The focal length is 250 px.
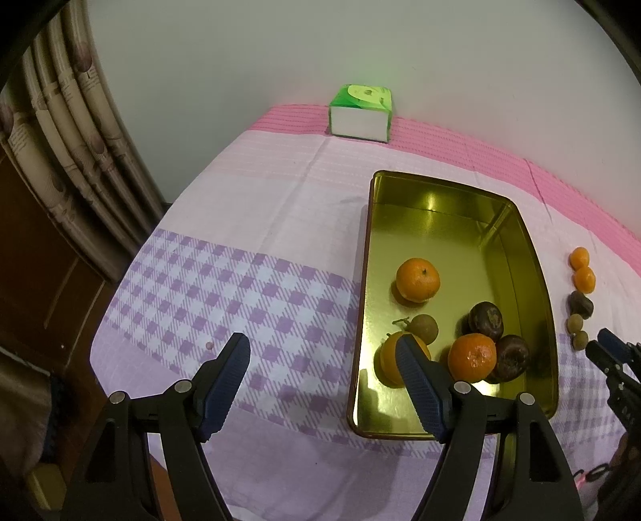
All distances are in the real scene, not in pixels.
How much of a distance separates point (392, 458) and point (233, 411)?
128 mm

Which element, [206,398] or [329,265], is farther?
[329,265]

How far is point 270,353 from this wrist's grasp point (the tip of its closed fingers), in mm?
77

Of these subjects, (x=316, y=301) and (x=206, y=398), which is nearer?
(x=206, y=398)

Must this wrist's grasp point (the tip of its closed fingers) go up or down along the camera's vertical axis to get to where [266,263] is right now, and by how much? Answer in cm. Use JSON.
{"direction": "up", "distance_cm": 4.2}

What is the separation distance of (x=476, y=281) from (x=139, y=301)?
0.354 m

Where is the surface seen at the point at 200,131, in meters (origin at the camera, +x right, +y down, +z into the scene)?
(-0.345, -0.400, 0.561)

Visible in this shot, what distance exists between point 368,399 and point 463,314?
116 millimetres

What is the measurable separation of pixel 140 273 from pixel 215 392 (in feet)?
0.785

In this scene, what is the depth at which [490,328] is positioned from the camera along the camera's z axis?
0.165 m

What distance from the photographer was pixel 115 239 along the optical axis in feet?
2.428

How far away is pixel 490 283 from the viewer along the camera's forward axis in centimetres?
21.1

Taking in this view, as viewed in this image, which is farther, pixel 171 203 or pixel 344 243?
pixel 171 203

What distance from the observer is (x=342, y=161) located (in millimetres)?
317

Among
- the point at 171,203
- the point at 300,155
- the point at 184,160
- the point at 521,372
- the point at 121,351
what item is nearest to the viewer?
the point at 521,372

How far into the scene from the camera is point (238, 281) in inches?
8.73

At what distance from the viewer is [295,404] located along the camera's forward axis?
16.6 cm

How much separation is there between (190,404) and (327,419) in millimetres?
124

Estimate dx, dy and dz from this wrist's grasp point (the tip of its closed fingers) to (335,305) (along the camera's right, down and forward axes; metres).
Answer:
(0.012, -0.005, 0.076)

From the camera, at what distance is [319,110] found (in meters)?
0.420

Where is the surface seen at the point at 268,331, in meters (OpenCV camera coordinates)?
(-0.044, 0.050, 0.196)

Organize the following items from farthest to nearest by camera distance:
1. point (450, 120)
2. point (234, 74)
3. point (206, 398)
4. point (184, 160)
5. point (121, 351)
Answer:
point (184, 160)
point (234, 74)
point (450, 120)
point (121, 351)
point (206, 398)

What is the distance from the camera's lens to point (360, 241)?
0.242m

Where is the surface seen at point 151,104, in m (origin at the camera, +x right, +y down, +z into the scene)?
(-0.520, -0.508, 0.486)

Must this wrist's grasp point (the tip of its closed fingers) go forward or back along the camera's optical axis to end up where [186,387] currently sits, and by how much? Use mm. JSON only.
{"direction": "back", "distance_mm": 61}

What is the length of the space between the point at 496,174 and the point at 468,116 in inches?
5.52

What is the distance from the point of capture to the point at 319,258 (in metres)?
0.231
